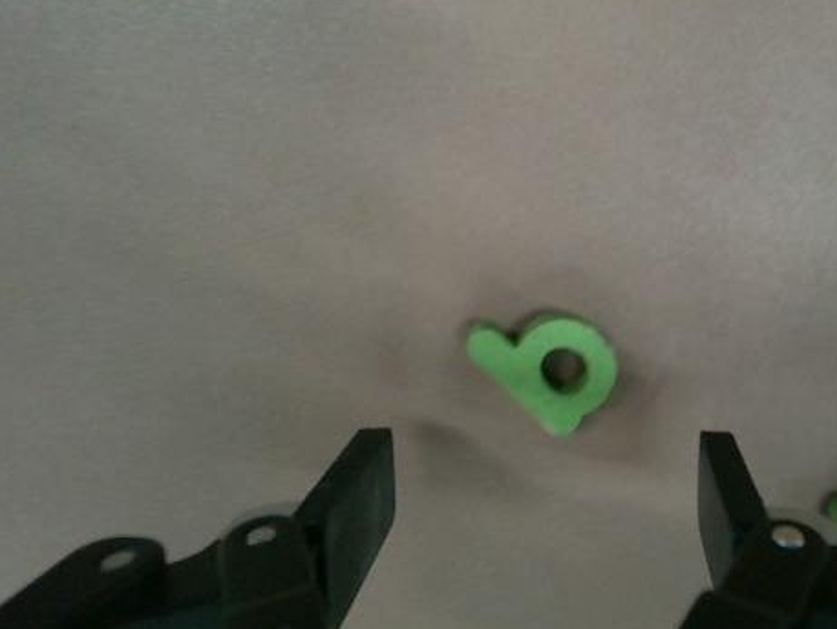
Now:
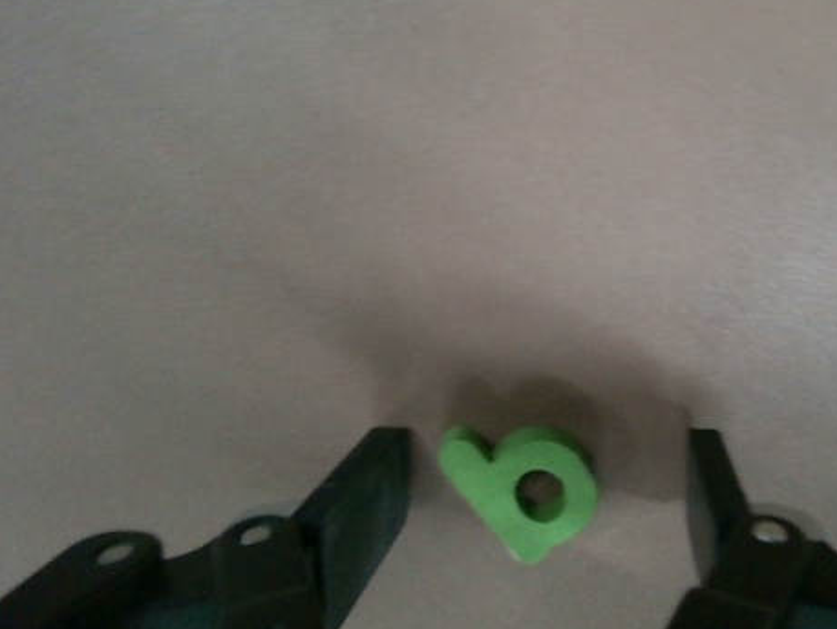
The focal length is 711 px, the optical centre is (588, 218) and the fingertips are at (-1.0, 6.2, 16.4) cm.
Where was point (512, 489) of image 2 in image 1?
[538, 368]
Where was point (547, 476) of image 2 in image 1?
[568, 352]
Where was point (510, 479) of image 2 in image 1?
[535, 360]
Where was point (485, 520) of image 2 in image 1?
[517, 399]
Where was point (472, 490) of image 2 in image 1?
[501, 374]
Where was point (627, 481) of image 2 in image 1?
[642, 361]
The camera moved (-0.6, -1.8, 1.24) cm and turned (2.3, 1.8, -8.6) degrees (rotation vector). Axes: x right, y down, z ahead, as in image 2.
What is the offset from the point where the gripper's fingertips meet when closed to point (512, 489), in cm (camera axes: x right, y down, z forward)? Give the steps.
Match in image 1: (538, 368)
Lens distortion: small
With the camera's turn undone = (538, 368) rotated by (-2.3, -1.8, 8.6) degrees = (491, 388)
Shift in y = 388 - 489 = -101 px
Pixels from centre = 388 - 218 = 170 px
Depth = (focal length * move down - pixels from centre * move ahead) / shift = (711 * (-1.8) - 170 * 1.24) / (-101) = (-1279.8 - 210.8) / (-101) = -1490.6 / (-101) = 14.8 cm
Right of the camera = (x - centre x) * depth / focal length = (512 - 588) * 14.8 / 711 = -1.6 cm
Down from the camera = (y - centre y) * depth / focal length = (489 - 218) * 14.8 / 711 = 5.6 cm
From the fingertips = (right, down, depth) - fingertips = (-1.6, 5.6, 14.8) - (-1.0, 6.2, 16.4) = (-0.6, -0.6, -1.6) cm
Between the fingers? yes
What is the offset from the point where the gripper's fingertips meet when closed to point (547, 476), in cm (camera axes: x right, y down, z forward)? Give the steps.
Match in image 1: (568, 352)
Lens distortion: small
With the camera's turn undone = (568, 352) rotated by (-2.3, -1.8, 8.6) degrees = (523, 376)
Shift in y = 376 - 476 = -100 px
Pixels from centre = 376 - 218 = 158 px
Depth = (focal length * move down - pixels from centre * move ahead) / shift = (711 * (-1.8) - 158 * 1.24) / (-100) = (-1279.8 - 195.92) / (-100) = -1475.72 / (-100) = 14.8 cm
Right of the camera = (x - centre x) * depth / focal length = (547 - 588) * 14.8 / 711 = -0.9 cm
Down from the camera = (y - centre y) * depth / focal length = (476 - 218) * 14.8 / 711 = 5.4 cm
From the fingertips = (right, down, depth) - fingertips = (-0.9, 5.4, 14.8) - (-1.0, 6.2, 16.4) = (0.1, -0.8, -1.6) cm
Between the fingers? yes
